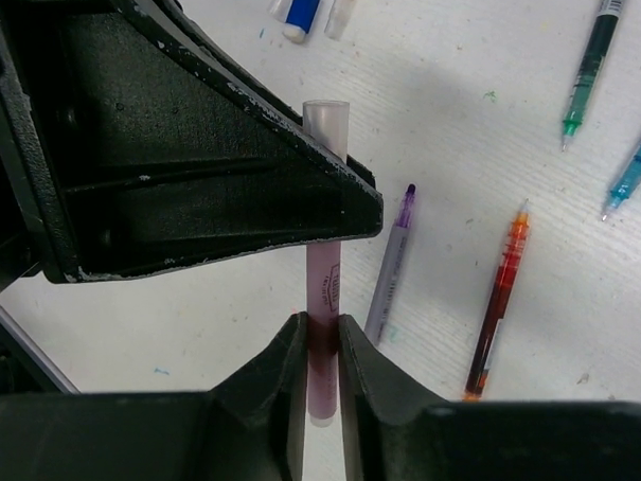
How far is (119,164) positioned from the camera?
0.10 metres

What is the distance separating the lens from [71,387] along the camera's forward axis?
39.1cm

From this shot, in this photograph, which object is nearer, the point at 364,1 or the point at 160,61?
the point at 160,61

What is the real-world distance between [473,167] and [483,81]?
0.156 feet

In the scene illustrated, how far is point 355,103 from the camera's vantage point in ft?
0.85

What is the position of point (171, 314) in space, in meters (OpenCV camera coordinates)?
(-0.119, 0.059, 0.332)

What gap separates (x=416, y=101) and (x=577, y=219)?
109 millimetres

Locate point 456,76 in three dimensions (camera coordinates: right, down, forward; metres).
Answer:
(0.076, -0.092, 0.234)

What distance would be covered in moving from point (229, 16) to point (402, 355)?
26.0 cm

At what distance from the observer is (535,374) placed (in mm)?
222

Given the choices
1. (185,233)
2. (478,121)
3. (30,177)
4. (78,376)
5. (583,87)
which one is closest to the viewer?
(30,177)

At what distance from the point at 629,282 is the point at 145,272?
0.22 meters

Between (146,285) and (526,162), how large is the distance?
0.954 ft

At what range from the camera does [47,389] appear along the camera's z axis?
1.292ft

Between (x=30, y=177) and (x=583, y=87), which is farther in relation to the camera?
(x=583, y=87)

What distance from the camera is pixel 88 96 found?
96 millimetres

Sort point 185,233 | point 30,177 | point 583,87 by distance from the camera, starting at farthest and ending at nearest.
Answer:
point 583,87 → point 185,233 → point 30,177

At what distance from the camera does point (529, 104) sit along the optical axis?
21.9 centimetres

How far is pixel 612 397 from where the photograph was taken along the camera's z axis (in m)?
0.21

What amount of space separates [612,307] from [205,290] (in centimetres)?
26.0

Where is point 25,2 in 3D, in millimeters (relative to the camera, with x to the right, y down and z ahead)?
(-58, -47, 82)

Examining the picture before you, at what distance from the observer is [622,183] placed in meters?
0.20

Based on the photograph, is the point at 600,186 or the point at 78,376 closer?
the point at 600,186
